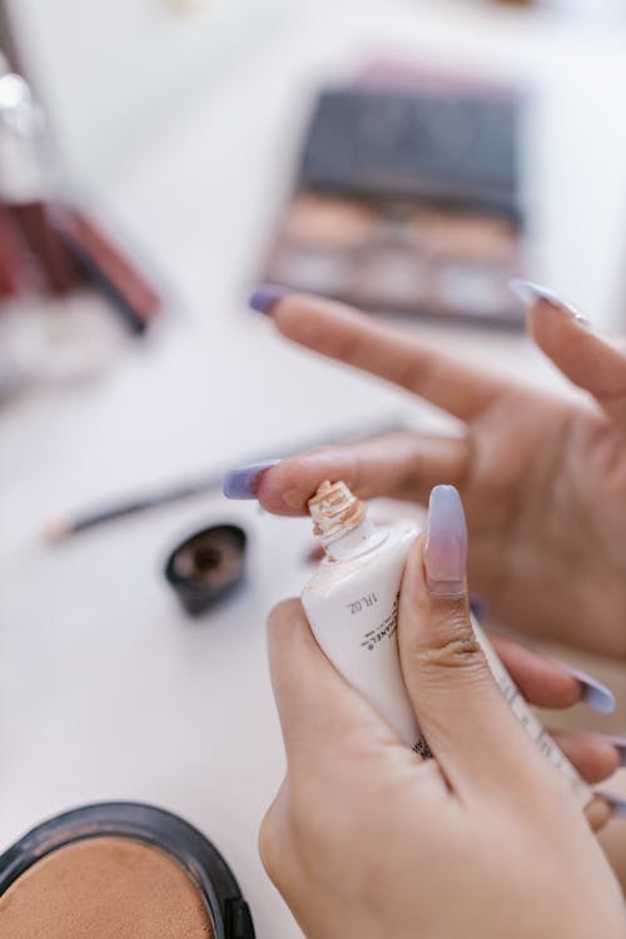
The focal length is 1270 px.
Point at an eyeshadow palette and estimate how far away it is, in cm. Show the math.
Pixel: (407, 204)
Opposite edges: (279, 224), (517, 187)
Size in the image = √((517 − 279)² + (224 − 187)²) = 241 px
Real size ≈ 13.0 cm
Distance = focal length × real size ÷ size in the image = 1270 × 13.0 ÷ 241 = 68.5 cm
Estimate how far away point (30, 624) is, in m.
0.52
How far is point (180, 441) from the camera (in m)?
0.59
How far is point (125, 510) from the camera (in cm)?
55.2
